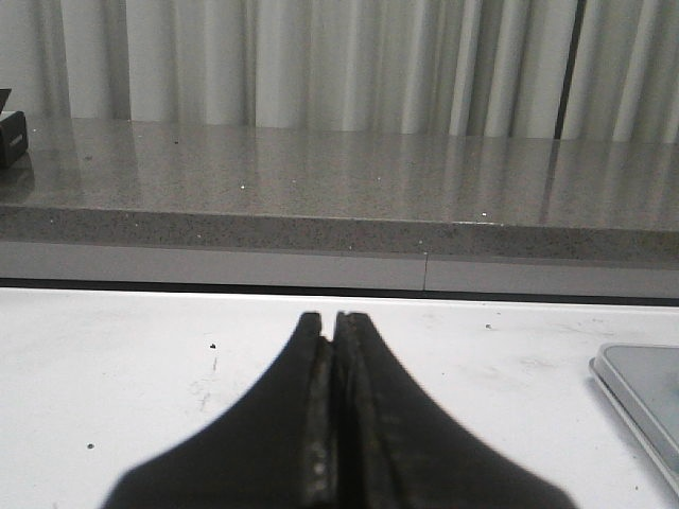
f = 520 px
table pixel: (128,362)
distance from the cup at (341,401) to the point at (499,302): No cup in view.
